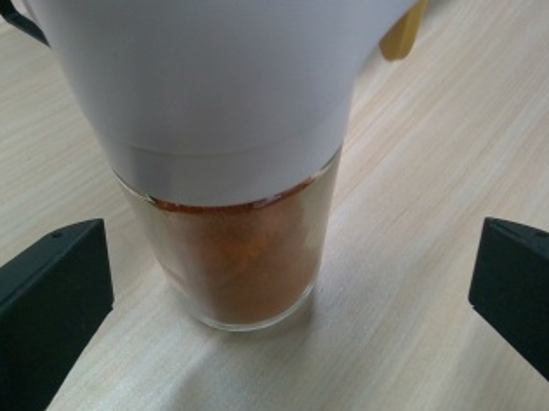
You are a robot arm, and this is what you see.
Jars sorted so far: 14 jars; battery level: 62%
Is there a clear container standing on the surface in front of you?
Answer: Yes, a clear container is standing on the surface.
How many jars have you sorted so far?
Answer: 14 jars
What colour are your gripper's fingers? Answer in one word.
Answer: Black
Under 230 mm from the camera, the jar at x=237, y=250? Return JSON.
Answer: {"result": true}
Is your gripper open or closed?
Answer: It is open.
